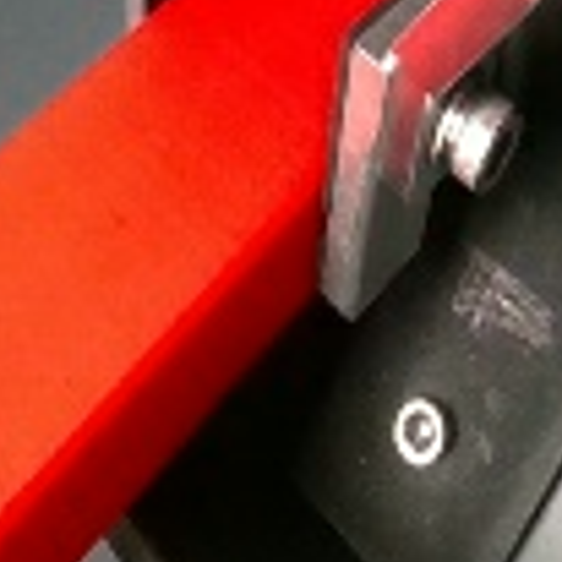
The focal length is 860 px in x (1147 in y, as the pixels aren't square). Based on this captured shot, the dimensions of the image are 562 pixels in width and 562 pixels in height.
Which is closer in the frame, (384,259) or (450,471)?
(384,259)

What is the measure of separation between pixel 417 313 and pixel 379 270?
26 mm

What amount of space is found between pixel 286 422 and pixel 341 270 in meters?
0.045

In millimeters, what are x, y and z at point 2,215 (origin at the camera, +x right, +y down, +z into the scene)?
(-42, -7, 128)

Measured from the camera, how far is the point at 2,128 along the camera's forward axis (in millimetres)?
231

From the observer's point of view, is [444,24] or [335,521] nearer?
[444,24]

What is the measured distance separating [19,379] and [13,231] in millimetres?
23

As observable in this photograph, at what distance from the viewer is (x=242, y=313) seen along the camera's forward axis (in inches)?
5.17

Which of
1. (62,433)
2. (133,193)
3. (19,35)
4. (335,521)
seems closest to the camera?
(62,433)

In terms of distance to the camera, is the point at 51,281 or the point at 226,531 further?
the point at 226,531

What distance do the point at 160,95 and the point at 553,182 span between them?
70 mm

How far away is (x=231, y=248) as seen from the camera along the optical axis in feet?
0.403

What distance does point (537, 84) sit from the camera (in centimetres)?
15.3

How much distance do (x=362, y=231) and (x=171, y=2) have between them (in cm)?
4.9

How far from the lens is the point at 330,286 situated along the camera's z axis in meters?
0.148

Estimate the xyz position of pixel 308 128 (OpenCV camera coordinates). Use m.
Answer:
(0.004, -0.018, 0.139)

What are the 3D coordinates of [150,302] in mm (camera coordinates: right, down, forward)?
(-18, 2, 114)

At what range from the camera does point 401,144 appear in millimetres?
127

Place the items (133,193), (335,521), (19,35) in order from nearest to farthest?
(133,193) < (335,521) < (19,35)

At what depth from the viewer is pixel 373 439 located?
17.1 centimetres

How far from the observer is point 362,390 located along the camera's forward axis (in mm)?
172

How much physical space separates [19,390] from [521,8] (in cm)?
7.8

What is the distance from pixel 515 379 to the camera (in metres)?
0.159
